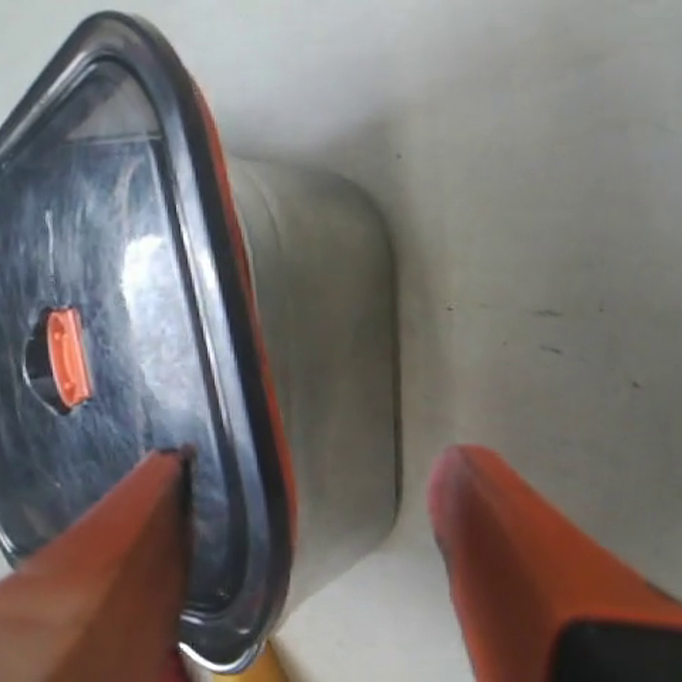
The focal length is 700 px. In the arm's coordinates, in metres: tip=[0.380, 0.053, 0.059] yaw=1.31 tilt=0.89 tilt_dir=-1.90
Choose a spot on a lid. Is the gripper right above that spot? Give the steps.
Lid: pixel (107, 334)
Spot straight below the gripper: (575, 389)
Gap right in the picture ~ -0.090 m
Gap up in the picture ~ 0.004 m
Picture right, in the arm's axes = (cos(yaw), sin(yaw)) = (cos(1.31), sin(1.31)) = (0.258, 0.966)
Picture up, in the arm's axes = (-sin(yaw), cos(yaw)) = (-0.966, 0.258)
Move = gap right * picture right + gap up * picture up = -0.090 * (0.258, 0.966) + 0.004 * (-0.966, 0.258) = (-0.027, -0.086) m
New position = tip + move = (0.380, 0.053) + (-0.027, -0.086) = (0.353, -0.033) m
Length of the move = sqrt((-0.027)**2 + (-0.086)**2) = 0.090 m
Lined up (within 0.02 m)? 0.090 >= 0.02, so no
